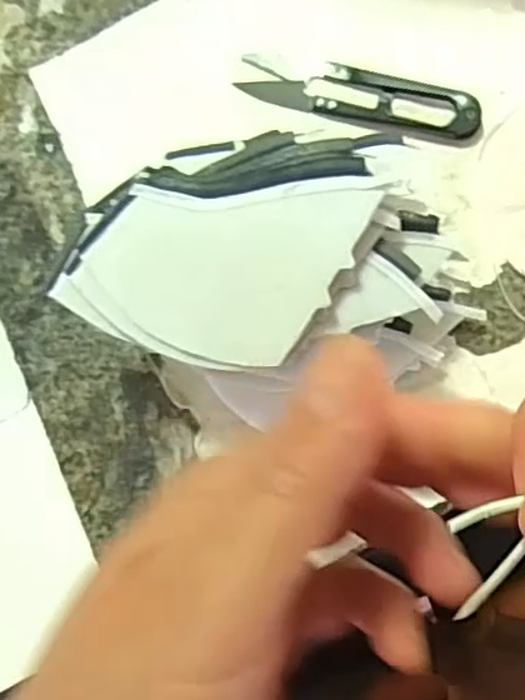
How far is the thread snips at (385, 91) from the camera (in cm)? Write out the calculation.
Edge pixels: (241, 61), (482, 114)
Physical span ≈ 10.2 cm
Span in pixels = sqrt((482 - 241)^2 + (114 - 61)^2) = 247 px
Focal length ≈ 740 px
Distance = focal length * physical span / span in pixels = 740 * 10.2 / 247 = 30.6 cm
